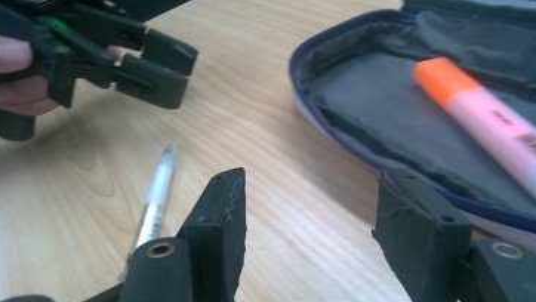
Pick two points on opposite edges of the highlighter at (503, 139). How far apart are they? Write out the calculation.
Actual span ≈ 2.6 cm
Opposite edges: (492, 155), (521, 116)
Span in the image = sqrt((521 - 492)^2 + (155 - 116)^2) = 49 px
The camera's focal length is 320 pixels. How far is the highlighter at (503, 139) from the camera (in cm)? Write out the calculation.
Distance = focal length * actual span / span in the image = 320 * 2.6 / 49 = 17.0 cm
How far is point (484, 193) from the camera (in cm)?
14.9
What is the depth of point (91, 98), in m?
0.301
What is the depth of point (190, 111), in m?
0.258
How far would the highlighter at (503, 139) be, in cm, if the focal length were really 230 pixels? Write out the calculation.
Distance = focal length * actual span / span in the image = 230 * 2.6 / 49 = 12.2 cm
